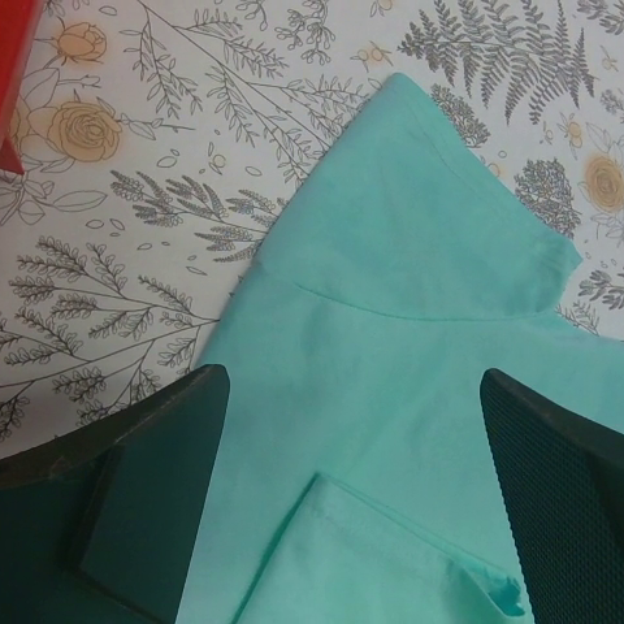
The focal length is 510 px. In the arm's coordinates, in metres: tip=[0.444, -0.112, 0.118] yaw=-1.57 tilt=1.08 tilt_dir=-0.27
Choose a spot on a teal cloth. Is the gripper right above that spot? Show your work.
Teal cloth: pixel (404, 260)
Spot straight below the gripper: (258, 382)
Offset right in the picture ~ 0.077 m
Offset up in the picture ~ 0.066 m
Picture right, in the arm's axes = (cos(yaw), sin(yaw)) = (cos(-1.57), sin(-1.57)) = (0.001, -1.000)
Picture up, in the arm's axes = (-sin(yaw), cos(yaw)) = (1.000, 0.001)
Move = offset right * picture right + offset up * picture up = 0.077 * (0.001, -1.000) + 0.066 * (1.000, 0.001) = (0.066, -0.077) m
Goal = tip + move = (0.444, -0.112) + (0.066, -0.077) = (0.510, -0.189) m
Distance to move = sqrt(0.066**2 + (-0.077)**2) = 0.101 m
Lined up (within 0.02 m)? 0.101 >= 0.02, so no
